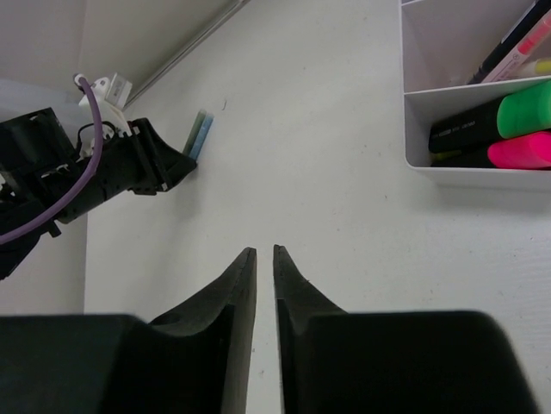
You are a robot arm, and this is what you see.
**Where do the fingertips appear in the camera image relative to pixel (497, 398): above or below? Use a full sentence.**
The fingertips appear above pixel (497, 398) in the camera image.

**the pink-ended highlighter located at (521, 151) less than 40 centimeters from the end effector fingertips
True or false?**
true

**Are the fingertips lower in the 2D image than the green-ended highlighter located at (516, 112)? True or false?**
True.

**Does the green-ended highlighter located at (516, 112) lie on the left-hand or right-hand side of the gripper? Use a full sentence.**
Relative to the gripper, the green-ended highlighter located at (516, 112) is on the right.

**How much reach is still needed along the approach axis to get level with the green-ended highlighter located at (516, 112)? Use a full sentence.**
The along-axis distance from the fingertips to the green-ended highlighter located at (516, 112) works out to 0.082 meters.

